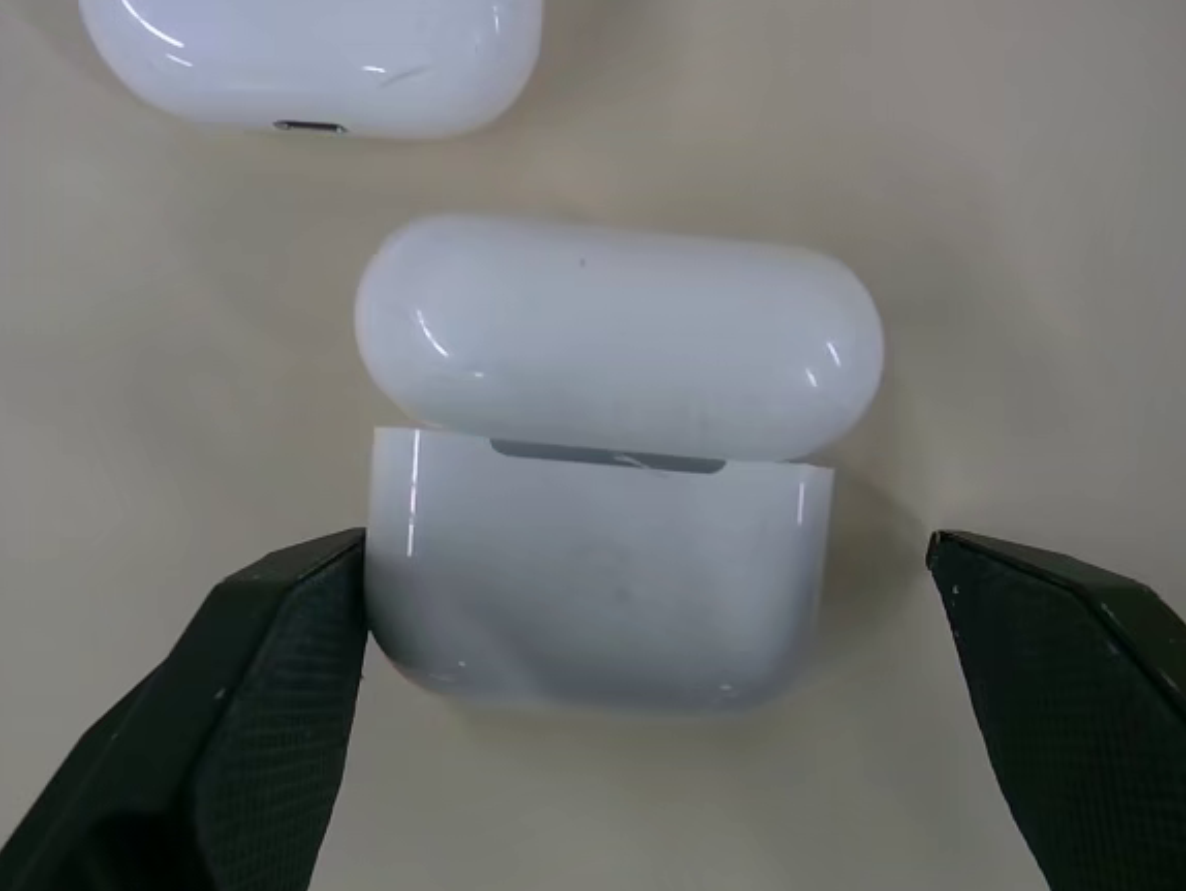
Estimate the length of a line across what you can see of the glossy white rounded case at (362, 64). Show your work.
Real span ≈ 4.7 cm
Edges: (110, 64), (534, 64)
Span in pixels = 534 - 110 = 424 px
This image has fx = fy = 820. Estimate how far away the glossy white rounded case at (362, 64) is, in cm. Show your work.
Distance = focal length · real span / span in pixels = 820 · 4.7 / 424 = 9.1 cm
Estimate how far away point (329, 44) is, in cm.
8.7
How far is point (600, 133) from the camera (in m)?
0.10
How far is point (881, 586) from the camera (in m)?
0.10
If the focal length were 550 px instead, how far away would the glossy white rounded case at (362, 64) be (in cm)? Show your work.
Distance = focal length · real span / span in pixels = 550 · 4.7 / 424 = 6.1 cm
